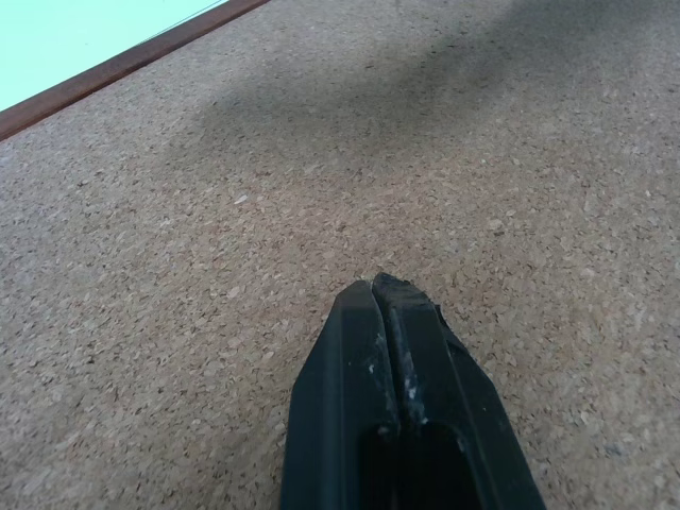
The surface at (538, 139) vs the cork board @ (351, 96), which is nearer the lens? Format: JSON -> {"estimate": "surface at (538, 139)"}
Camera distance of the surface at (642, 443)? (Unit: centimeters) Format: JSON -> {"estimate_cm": 8.3}
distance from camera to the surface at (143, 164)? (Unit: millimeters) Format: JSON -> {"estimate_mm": 148}
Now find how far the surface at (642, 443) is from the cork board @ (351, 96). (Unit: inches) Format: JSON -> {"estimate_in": 5.7}
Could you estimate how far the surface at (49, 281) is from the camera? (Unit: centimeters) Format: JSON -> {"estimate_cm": 11.8}
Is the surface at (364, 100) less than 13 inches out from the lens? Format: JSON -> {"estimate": true}
